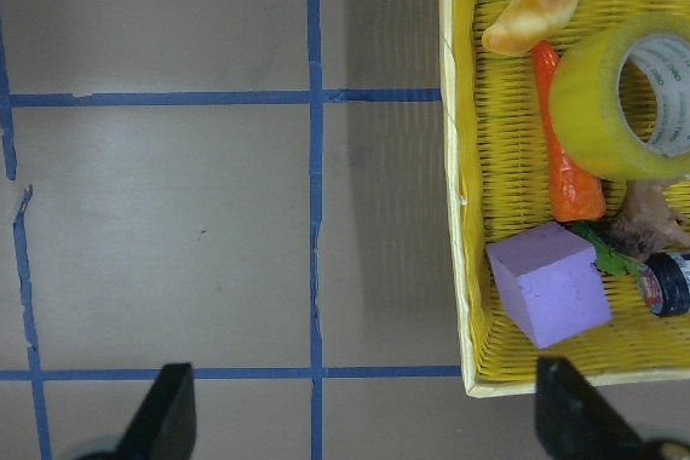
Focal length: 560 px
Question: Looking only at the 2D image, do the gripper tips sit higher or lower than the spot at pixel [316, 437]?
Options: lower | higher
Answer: higher

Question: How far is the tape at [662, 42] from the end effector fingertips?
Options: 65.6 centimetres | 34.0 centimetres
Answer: 34.0 centimetres

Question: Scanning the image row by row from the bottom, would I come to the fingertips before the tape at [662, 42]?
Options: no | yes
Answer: yes

